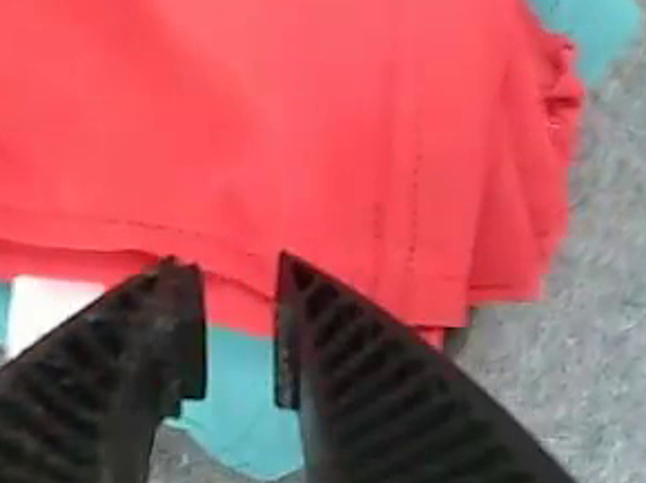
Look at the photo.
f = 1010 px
closer one (the teal shirt at [584, 1], the point at [208, 221]): The point at [208, 221].
range to the point at [188, 472]: 26.3 centimetres.
dist the point at [357, 272] to the teal shirt at [584, 1]: 7.8 centimetres.
the point at [61, 52] to the point at [261, 148] straight line: 3.8 centimetres.
the point at [270, 277] observed depth: 18.1 centimetres.
the point at [261, 148] depth value: 17.7 centimetres.
distance from camera to the point at [459, 1]: 18.2 centimetres.
